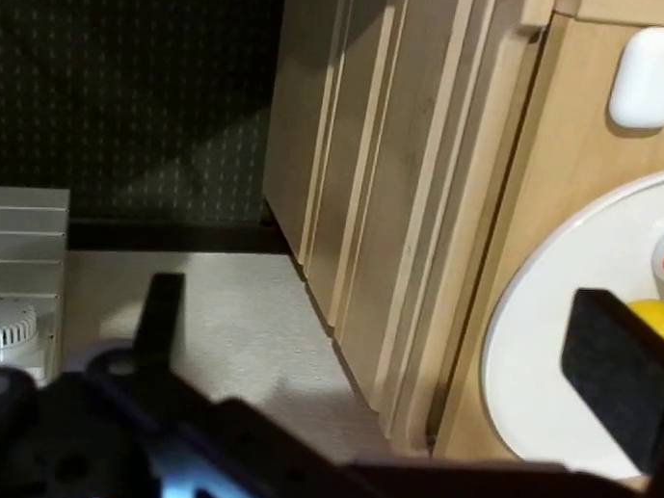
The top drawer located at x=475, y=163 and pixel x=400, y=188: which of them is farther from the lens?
pixel x=400, y=188
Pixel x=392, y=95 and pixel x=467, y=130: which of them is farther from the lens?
pixel x=392, y=95
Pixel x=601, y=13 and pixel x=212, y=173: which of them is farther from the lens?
pixel x=212, y=173
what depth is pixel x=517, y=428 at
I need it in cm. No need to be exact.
56
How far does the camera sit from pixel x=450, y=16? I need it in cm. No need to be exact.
53
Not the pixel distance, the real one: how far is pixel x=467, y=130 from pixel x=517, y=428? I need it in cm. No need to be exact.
23
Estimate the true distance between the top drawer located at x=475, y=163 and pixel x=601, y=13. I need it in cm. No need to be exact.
12
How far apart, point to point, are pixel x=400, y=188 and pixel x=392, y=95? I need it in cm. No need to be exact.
9
